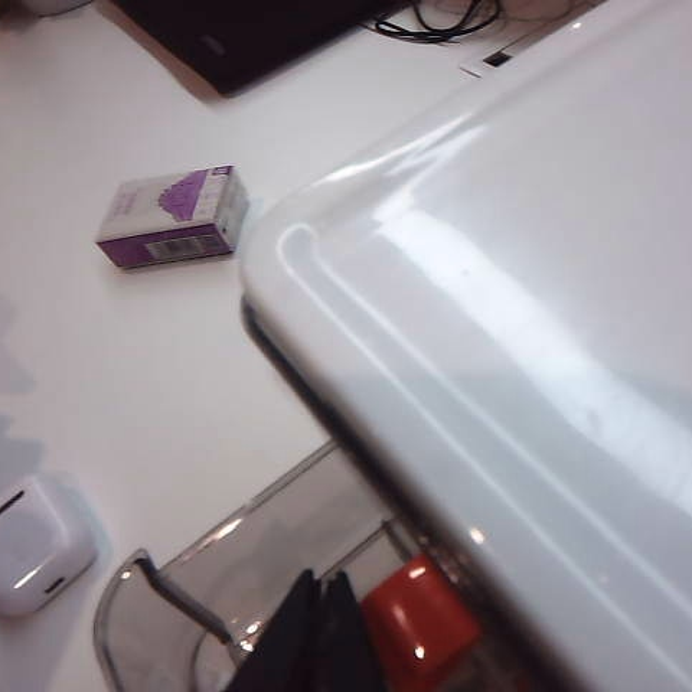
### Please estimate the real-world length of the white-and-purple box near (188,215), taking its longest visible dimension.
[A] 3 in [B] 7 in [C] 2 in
A

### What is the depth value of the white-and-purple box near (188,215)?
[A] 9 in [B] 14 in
B

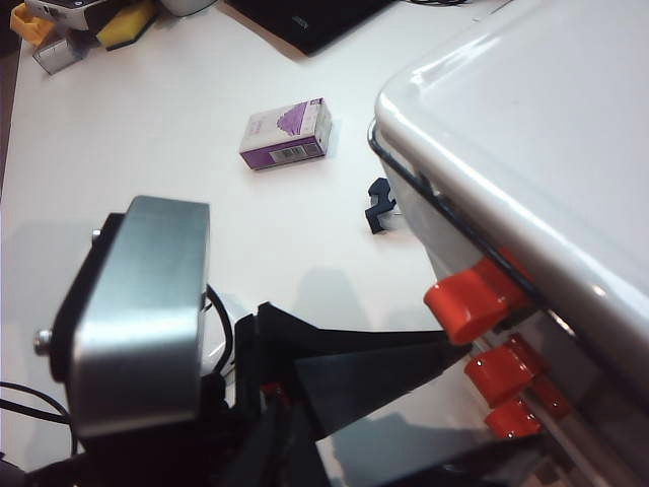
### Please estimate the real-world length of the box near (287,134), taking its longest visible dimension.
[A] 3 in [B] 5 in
A

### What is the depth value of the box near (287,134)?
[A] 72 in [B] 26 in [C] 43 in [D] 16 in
D

